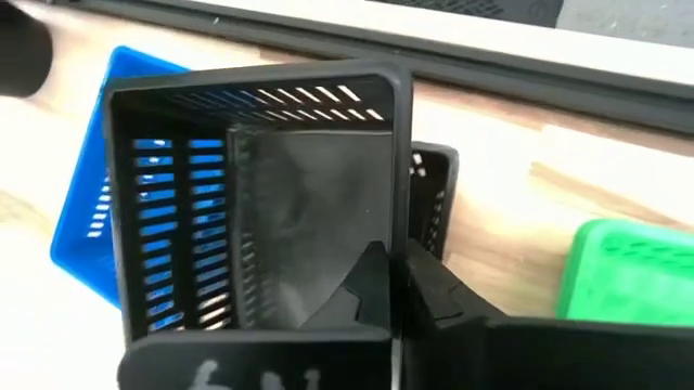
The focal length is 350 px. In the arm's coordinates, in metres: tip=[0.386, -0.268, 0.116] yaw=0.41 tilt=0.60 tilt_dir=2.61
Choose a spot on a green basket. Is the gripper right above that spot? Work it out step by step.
Green basket: pixel (627, 283)
Spot straight below the gripper: (432, 247)
Error right in the image ≈ 0.099 m
Error up in the image ≈ -0.018 m
Image right, in the arm's axes = (cos(yaw), sin(yaw)) = (cos(0.41), sin(0.41)) = (0.917, 0.399)
Image up, in the arm's axes = (-sin(yaw), cos(yaw)) = (-0.399, 0.917)
Move = error right · image right + error up · image up = 0.099 · (0.917, 0.399) + (-0.018) · (-0.399, 0.917) = (0.098, 0.023) m
New position = tip + move = (0.386, -0.268) + (0.098, 0.023) = (0.484, -0.245) m
Distance to move = √(0.098² + 0.023²) = 0.101 m
Lined up (within 0.02 m)? 0.101 ≥ 0.02, so no
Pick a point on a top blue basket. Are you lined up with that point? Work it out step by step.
Top blue basket: pixel (82, 243)
Spot straight below the gripper: (432, 247)
Error right in the image ≈ -0.246 m
Error up in the image ≈ 0.000 m
Image right, in the arm's axes = (cos(yaw), sin(yaw)) = (cos(0.41), sin(0.41)) = (0.917, 0.399)
Image up, in the arm's axes = (-sin(yaw), cos(yaw)) = (-0.399, 0.917)
Move = error right · image right + error up · image up = -0.246 · (0.917, 0.399) + 0.000 · (-0.399, 0.917) = (-0.226, -0.098) m
New position = tip + move = (0.386, -0.268) + (-0.226, -0.098) = (0.160, -0.366) m
Distance to move = √((-0.226)² + (-0.098)²) = 0.246 m
Lined up (within 0.02 m)? 0.246 ≥ 0.02, so no
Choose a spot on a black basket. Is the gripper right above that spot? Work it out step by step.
Black basket: pixel (240, 243)
Spot straight below the gripper: (432, 247)
Error right in the image ≈ -0.079 m
Error up in the image ≈ 0.003 m
Image right, in the arm's axes = (cos(yaw), sin(yaw)) = (cos(0.41), sin(0.41)) = (0.917, 0.399)
Image up, in the arm's axes = (-sin(yaw), cos(yaw)) = (-0.399, 0.917)
Move = error right · image right + error up · image up = -0.079 · (0.917, 0.399) + 0.003 · (-0.399, 0.917) = (-0.074, -0.029) m
New position = tip + move = (0.386, -0.268) + (-0.074, -0.029) = (0.312, -0.297) m
Distance to move = √((-0.074)² + (-0.029)²) = 0.079 m
Lined up (within 0.02 m)? 0.079 ≥ 0.02, so no
